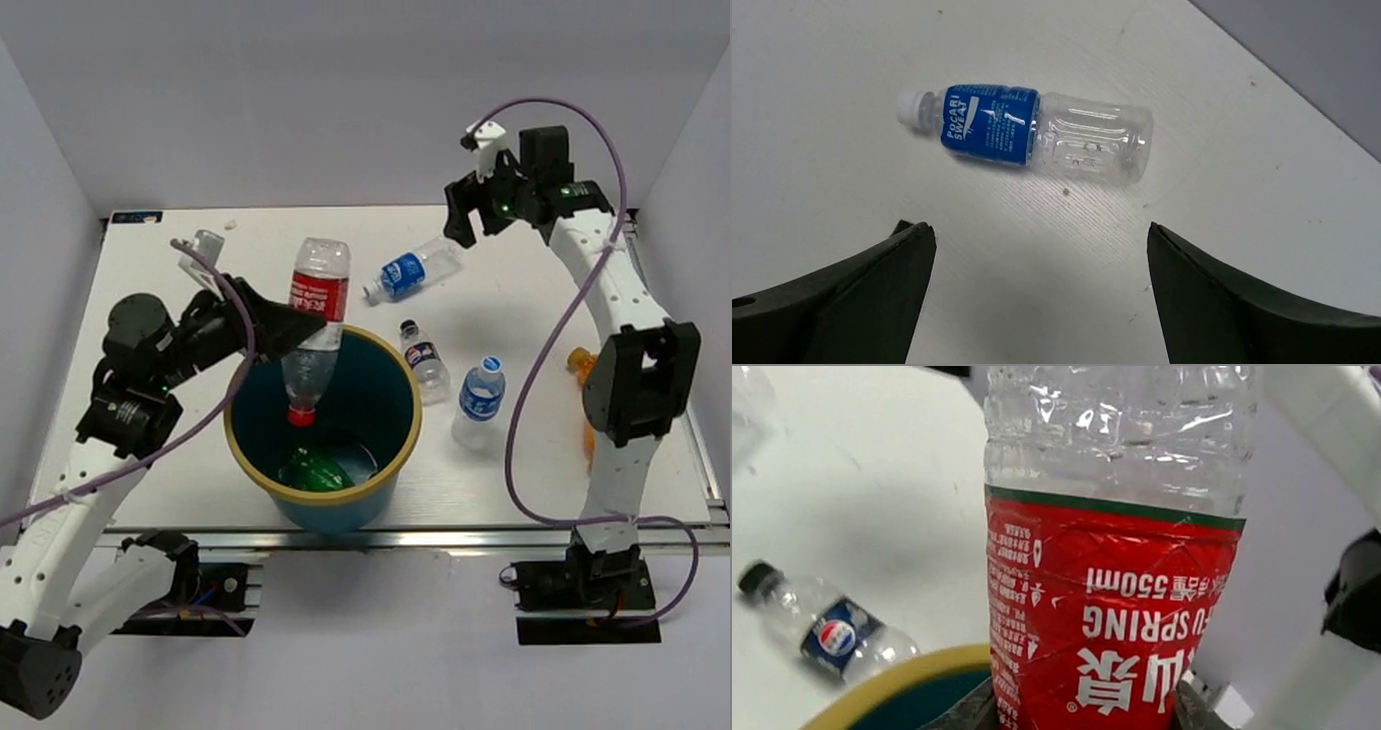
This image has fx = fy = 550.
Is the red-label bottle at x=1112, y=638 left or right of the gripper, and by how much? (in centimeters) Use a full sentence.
Compared with the fingertips, the red-label bottle at x=1112, y=638 sits off to the side by 0.6 centimetres right.
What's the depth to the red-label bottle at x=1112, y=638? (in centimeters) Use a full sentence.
The picture puts the red-label bottle at x=1112, y=638 at a depth of 10.6 centimetres.
